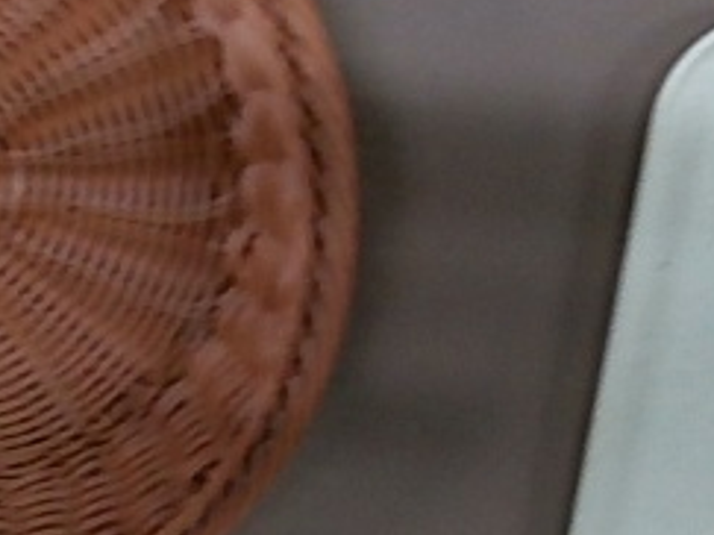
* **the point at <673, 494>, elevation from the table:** 0.0 cm
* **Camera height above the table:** 35.5 cm
